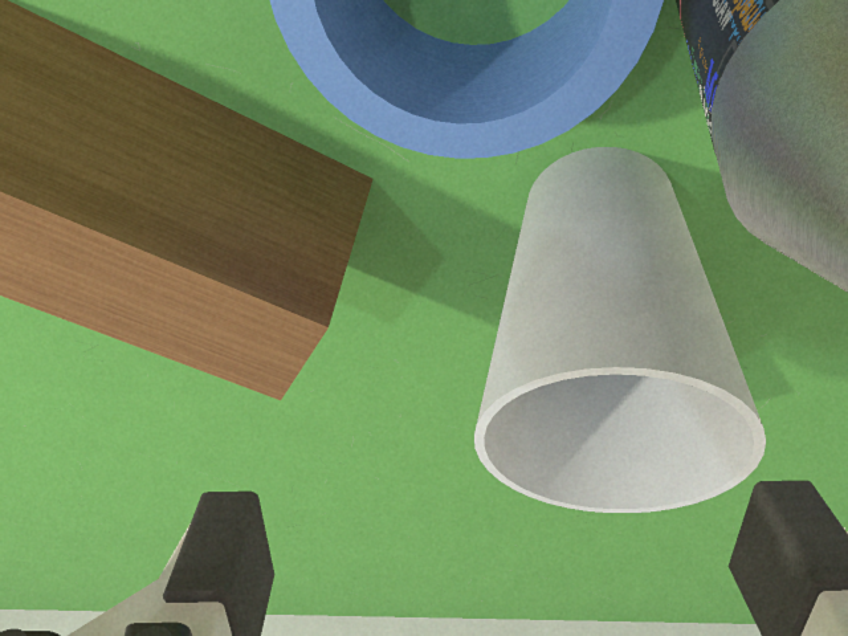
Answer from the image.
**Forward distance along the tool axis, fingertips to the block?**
13.9 cm

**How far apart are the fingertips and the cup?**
10.0 cm

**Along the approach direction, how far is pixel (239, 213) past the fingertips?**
15.2 cm

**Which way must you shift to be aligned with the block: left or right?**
left

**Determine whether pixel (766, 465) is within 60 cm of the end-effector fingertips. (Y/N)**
Y

